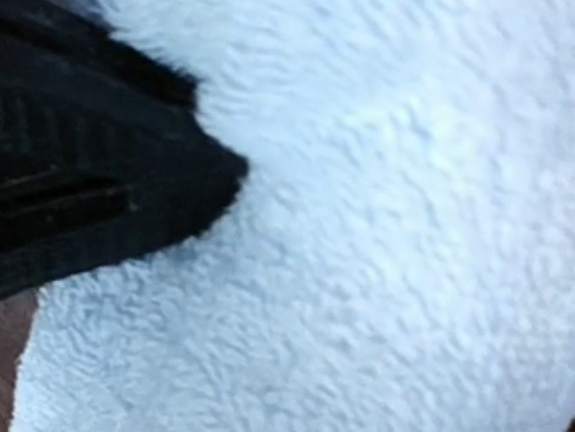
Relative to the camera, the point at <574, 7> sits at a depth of 6.5 centimetres.
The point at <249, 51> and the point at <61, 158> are 2.8 centimetres apart.
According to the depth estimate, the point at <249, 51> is 7.1 centimetres from the camera.
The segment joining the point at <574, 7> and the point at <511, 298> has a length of 3.8 centimetres.
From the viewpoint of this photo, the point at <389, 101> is 7.1 centimetres away.
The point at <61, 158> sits 6.1 centimetres from the camera.
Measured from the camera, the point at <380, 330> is 7.3 centimetres away.
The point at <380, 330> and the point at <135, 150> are 3.8 centimetres apart.
